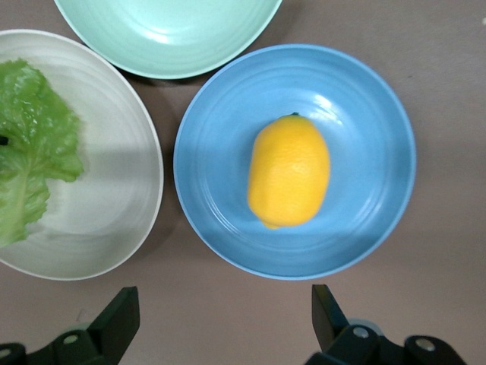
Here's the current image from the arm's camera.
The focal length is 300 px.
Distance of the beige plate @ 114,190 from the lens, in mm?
That's 284mm.
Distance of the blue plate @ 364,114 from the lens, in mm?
That's 237mm.
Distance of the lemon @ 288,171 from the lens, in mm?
That's 205mm.
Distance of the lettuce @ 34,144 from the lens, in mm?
That's 247mm.
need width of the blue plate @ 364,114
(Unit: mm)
Something like 195mm.
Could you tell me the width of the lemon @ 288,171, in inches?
Around 2.2in across.
